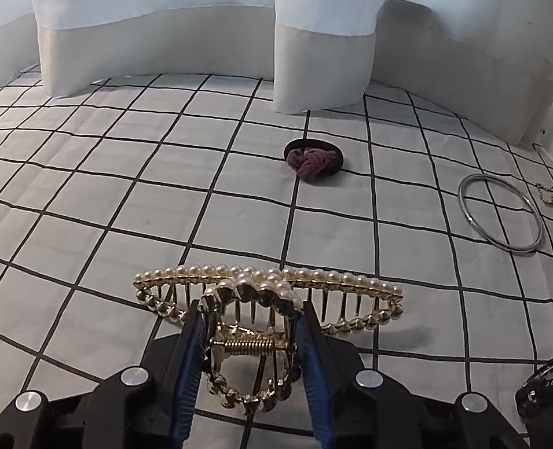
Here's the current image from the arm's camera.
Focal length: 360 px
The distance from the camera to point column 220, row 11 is 0.275 m.
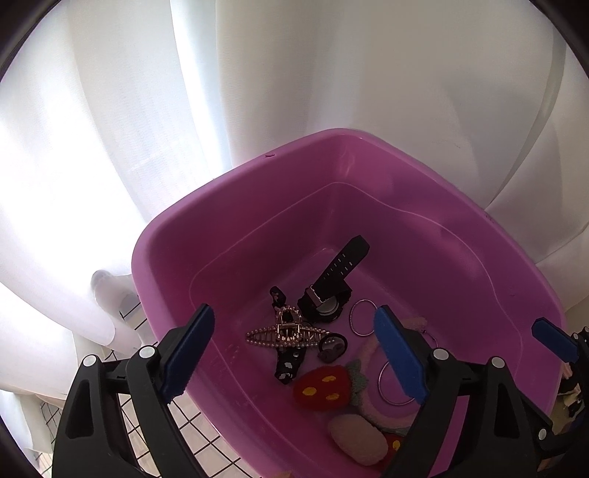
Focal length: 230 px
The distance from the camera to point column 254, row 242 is 0.228 m.
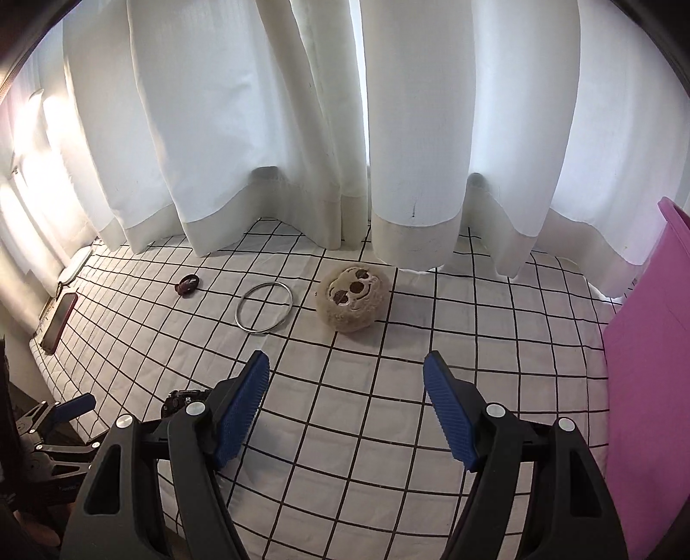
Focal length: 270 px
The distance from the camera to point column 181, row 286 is 0.314 m.
